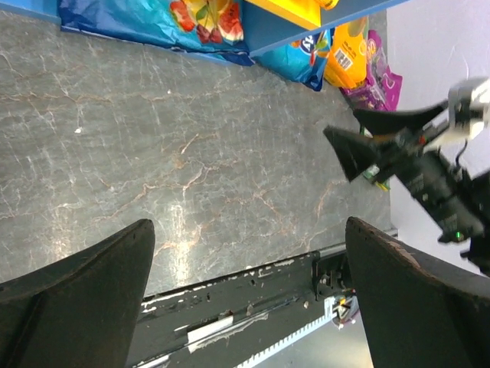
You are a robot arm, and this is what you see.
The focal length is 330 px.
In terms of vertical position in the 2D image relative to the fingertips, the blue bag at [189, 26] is further up.
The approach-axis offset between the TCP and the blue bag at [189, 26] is 238 mm.
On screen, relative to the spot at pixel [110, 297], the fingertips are higher.
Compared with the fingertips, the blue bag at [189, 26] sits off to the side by 57 mm to the left.
